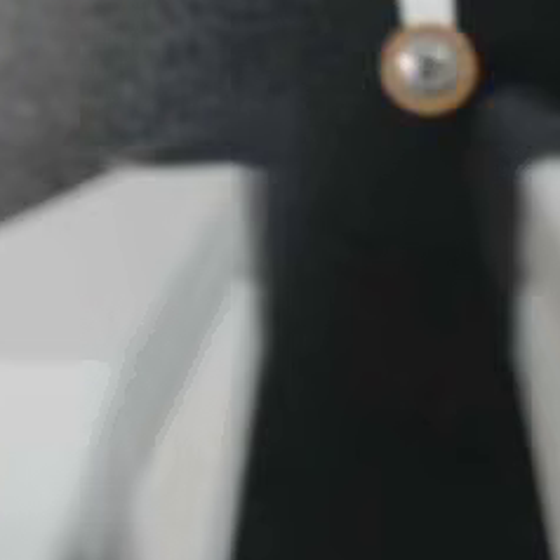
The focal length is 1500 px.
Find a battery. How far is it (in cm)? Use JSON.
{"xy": [429, 69], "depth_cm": 23.1}
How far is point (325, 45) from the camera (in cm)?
27.9
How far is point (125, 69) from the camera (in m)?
0.28
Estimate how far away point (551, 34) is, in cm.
27.7
